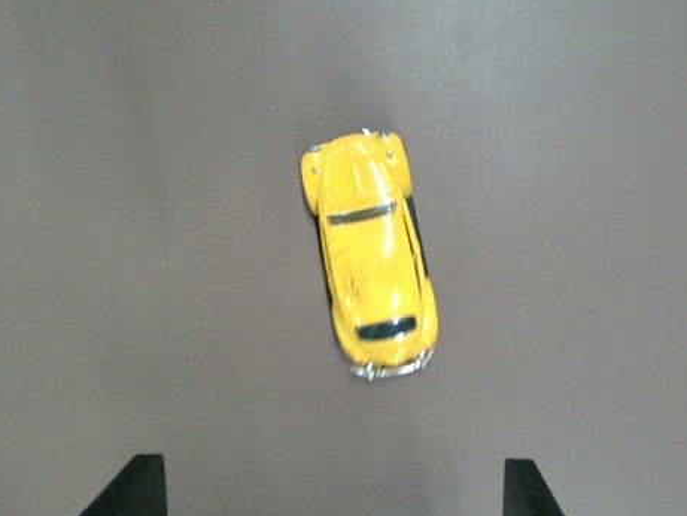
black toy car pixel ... not in frame
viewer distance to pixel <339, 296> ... 24.2 centimeters
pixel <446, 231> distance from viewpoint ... 26.7 centimeters
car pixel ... <370, 254>
